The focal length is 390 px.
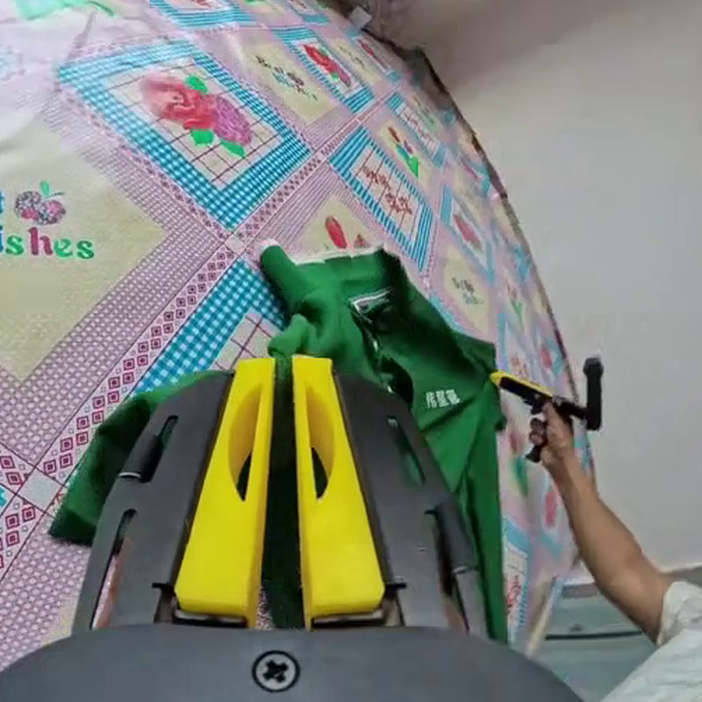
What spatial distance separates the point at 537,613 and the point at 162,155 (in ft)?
3.031

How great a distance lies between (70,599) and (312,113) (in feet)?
2.039

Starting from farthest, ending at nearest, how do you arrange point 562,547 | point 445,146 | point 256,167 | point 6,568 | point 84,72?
1. point 445,146
2. point 562,547
3. point 256,167
4. point 84,72
5. point 6,568

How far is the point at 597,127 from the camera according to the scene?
1.068 meters

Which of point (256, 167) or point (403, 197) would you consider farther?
point (403, 197)

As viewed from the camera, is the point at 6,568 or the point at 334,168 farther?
the point at 334,168

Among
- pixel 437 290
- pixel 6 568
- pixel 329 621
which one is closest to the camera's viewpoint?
pixel 329 621

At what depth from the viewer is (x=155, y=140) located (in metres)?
0.286

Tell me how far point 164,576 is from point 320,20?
3.856 ft

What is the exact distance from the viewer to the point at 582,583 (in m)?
1.121

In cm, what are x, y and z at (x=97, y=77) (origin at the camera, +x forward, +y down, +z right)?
(25.4, -25.3, -21.7)

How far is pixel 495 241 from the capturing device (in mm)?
1098

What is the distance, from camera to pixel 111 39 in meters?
0.280

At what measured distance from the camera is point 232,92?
1.299ft

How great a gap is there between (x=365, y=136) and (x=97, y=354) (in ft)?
2.037

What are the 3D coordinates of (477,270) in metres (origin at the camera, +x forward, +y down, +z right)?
(0.839, -0.176, 0.280)

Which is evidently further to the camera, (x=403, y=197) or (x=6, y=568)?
(x=403, y=197)

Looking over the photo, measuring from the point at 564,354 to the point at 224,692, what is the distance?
1.410 m

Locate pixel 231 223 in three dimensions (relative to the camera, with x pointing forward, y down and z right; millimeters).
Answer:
(324, -114, -103)

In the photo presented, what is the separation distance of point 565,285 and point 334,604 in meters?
1.395

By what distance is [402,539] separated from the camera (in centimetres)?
7.2

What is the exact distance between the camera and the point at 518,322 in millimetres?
970

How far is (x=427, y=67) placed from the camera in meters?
1.392
